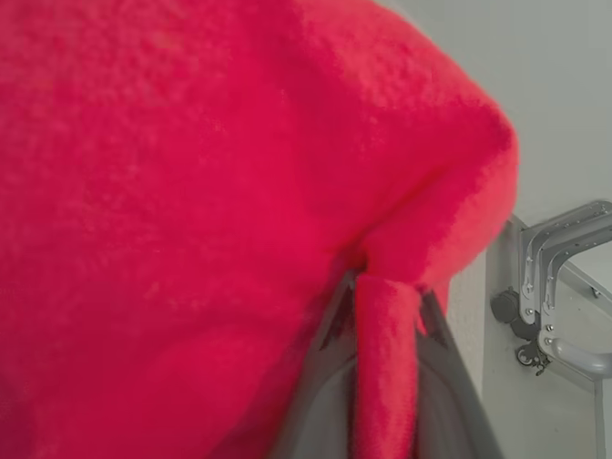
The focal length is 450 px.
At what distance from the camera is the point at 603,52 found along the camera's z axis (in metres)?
0.553

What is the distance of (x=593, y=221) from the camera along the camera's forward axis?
2.423 ft

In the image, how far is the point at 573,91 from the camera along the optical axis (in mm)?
608

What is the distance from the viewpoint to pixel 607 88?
0.586 m

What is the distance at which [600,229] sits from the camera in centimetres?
73.0

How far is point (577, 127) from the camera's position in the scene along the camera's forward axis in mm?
646
